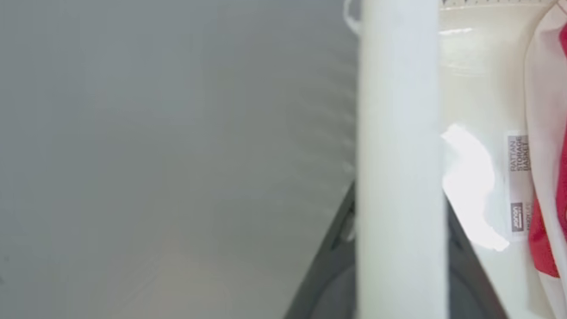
Q1. The surface at <5, 303> is how far from the camera?
A1. 228mm

Q2. The surface at <266, 31> — depth?
A2. 213mm

Q3. depth of the surface at <17, 34>
A3. 225mm

Q4. Please report the distance between the lens and the surface at <230, 59>.
A4. 215mm

Q5. In three-dimensional space, how far apart are the surface at <17, 34> and the surface at <230, 59>?
A5. 99mm

